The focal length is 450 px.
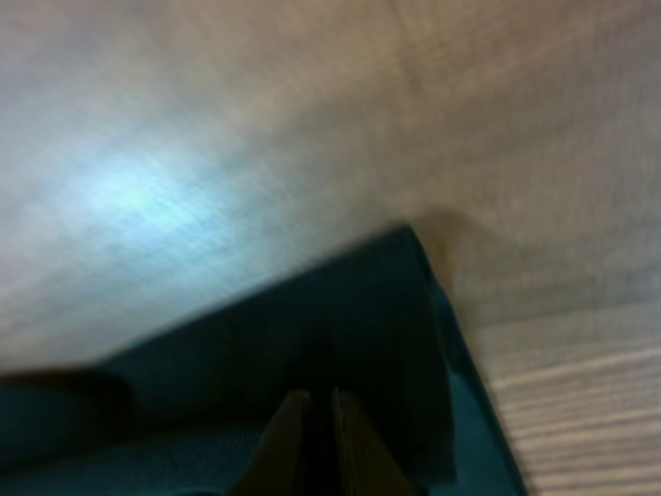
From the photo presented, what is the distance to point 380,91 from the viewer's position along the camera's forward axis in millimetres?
187

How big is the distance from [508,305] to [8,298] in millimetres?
302

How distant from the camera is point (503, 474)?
205 millimetres

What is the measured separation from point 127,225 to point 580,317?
226 millimetres

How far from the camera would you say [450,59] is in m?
0.177

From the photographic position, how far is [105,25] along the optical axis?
0.219m

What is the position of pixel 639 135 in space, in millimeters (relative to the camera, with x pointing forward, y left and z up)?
(164, -112, 41)

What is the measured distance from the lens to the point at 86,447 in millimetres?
281

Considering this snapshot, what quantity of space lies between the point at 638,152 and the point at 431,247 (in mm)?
83

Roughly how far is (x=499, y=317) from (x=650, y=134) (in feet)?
0.291

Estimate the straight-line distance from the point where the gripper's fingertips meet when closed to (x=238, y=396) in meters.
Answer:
0.159

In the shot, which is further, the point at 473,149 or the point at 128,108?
the point at 128,108

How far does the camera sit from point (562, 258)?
181 mm

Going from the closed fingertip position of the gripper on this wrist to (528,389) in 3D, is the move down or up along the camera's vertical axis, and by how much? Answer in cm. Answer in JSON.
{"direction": "down", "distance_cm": 2.7}

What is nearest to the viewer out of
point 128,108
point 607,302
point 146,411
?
point 607,302

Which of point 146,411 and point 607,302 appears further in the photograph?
point 146,411

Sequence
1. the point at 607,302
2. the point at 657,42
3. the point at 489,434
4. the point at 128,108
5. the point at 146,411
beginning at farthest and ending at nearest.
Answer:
1. the point at 146,411
2. the point at 128,108
3. the point at 489,434
4. the point at 607,302
5. the point at 657,42

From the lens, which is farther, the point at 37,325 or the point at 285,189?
the point at 37,325

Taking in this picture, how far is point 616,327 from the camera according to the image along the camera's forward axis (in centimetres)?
18.1

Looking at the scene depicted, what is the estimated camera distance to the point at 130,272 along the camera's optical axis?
24.9 centimetres

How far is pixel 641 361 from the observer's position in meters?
0.181

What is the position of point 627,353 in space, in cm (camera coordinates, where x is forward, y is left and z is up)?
(18.2, -11.9, -4.2)

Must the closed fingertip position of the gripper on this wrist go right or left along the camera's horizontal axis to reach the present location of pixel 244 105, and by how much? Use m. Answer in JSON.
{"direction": "left", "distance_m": 0.037}

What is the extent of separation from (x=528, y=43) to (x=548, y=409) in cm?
15.1

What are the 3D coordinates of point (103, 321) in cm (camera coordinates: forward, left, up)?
(26.4, 13.6, -4.4)

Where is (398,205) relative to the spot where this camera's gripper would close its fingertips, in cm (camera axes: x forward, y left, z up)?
(10.1, -3.2, 5.3)

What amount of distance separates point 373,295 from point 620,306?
99 mm
